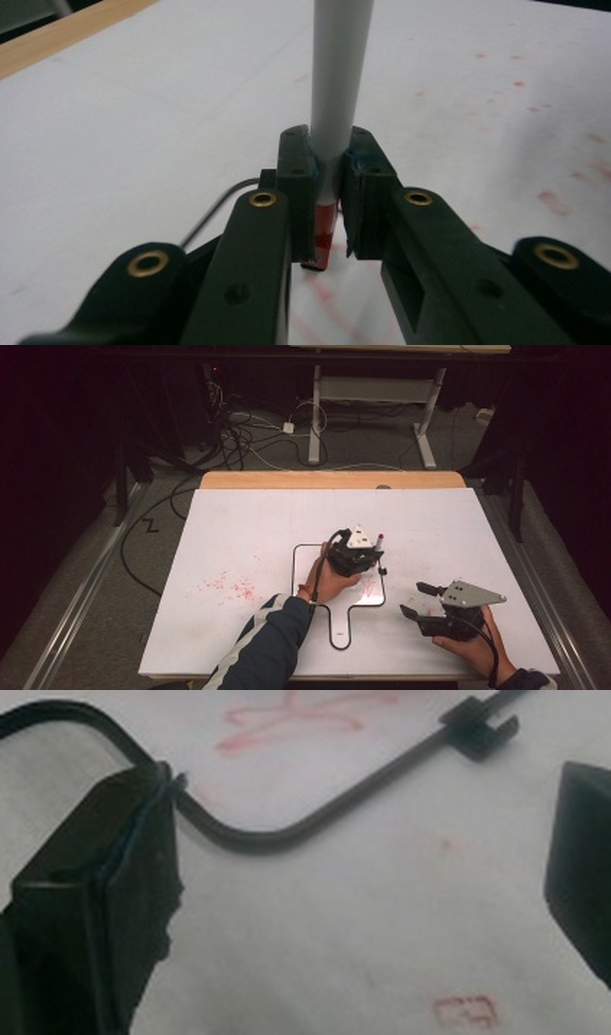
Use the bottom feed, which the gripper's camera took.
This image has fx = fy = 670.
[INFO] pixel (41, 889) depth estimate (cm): 7
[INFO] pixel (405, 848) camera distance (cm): 18
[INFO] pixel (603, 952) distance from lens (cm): 9
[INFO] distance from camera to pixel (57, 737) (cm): 19
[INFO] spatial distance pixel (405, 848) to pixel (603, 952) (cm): 9
